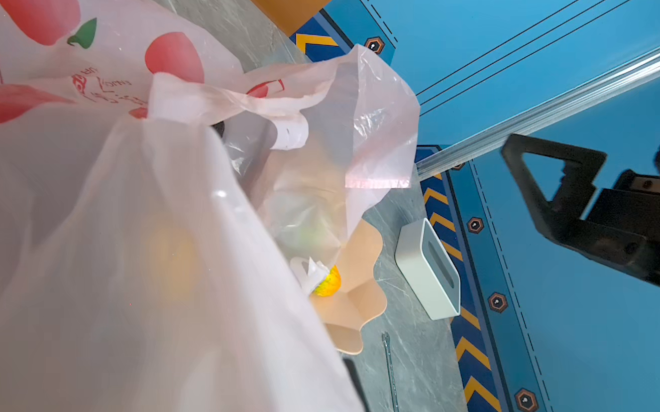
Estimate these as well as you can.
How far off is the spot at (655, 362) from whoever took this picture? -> 63.7 centimeters
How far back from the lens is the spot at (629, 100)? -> 79.2 centimeters
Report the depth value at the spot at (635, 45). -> 74.0 centimeters
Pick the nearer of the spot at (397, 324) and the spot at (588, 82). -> The spot at (397, 324)
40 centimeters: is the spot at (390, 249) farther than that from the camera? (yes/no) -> Yes
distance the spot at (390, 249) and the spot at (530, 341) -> 39.4 centimeters
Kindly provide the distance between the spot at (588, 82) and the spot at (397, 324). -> 75.3 centimeters
